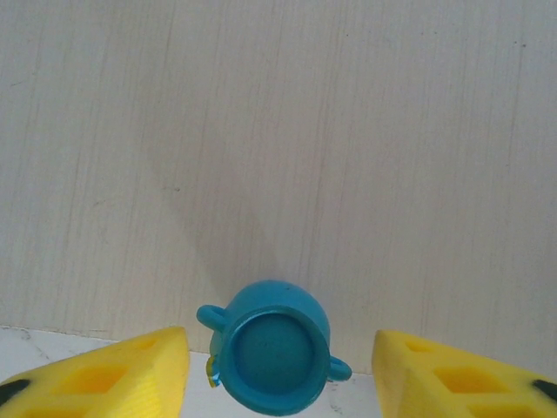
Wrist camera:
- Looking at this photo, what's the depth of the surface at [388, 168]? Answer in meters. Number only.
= 0.181
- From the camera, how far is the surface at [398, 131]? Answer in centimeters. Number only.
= 18.2
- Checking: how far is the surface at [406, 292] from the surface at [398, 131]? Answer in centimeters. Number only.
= 8.5
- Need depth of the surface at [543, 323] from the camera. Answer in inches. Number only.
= 7.0
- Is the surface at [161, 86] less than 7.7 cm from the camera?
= no
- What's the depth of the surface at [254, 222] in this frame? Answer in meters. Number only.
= 0.180
